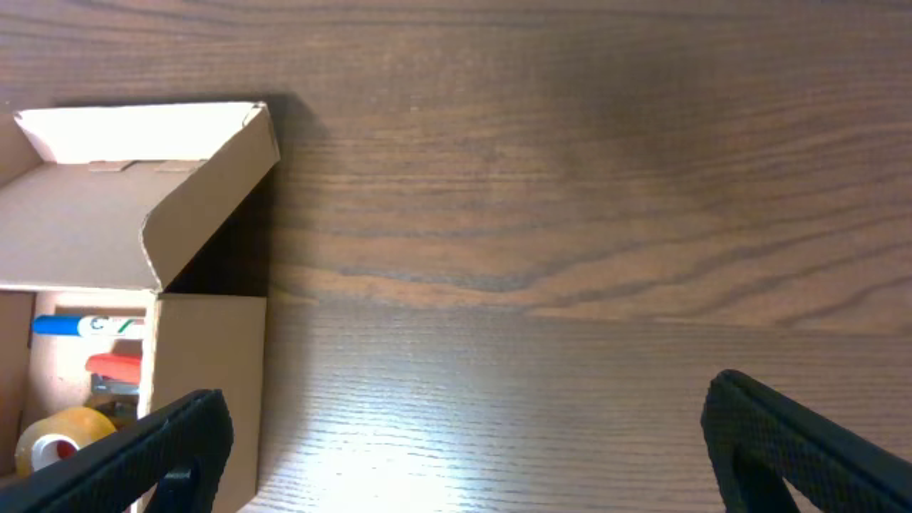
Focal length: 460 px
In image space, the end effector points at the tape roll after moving down.
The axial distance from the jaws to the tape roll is 5.7 inches.
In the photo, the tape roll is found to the left of the gripper.
